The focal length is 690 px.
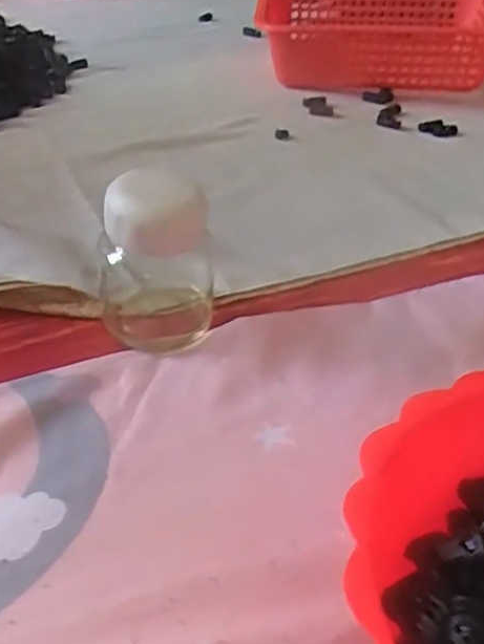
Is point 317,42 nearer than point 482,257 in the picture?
No

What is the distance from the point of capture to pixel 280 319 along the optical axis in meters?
0.488

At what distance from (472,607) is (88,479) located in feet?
0.669

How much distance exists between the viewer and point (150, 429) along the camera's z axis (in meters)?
0.410

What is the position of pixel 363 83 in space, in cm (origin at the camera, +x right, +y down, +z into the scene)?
(14.3, -28.2, 82.4)

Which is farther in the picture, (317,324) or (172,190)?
(317,324)

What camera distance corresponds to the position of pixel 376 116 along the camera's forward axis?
31.08 inches

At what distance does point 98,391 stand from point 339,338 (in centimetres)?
16.6

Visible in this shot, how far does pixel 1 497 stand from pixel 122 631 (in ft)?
0.334

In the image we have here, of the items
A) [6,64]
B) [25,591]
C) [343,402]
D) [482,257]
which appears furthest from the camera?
[6,64]

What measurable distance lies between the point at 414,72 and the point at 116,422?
1.988 ft

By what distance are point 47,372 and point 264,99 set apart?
494 millimetres

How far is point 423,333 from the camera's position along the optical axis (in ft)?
1.572

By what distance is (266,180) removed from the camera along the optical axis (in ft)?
2.126

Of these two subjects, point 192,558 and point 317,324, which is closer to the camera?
point 192,558

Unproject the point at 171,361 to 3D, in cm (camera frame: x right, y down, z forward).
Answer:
(-4.6, 2.6, 45.4)

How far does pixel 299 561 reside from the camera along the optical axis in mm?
343

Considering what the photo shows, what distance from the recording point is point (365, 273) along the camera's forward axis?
1.811 feet

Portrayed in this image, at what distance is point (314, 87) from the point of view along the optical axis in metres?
0.819

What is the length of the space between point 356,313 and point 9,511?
26.9cm

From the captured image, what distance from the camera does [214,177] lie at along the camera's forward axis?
0.628 metres

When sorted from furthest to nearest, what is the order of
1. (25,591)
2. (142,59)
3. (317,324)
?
(142,59)
(317,324)
(25,591)

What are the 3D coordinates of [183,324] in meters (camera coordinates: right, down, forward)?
(-0.040, 0.002, 0.474)
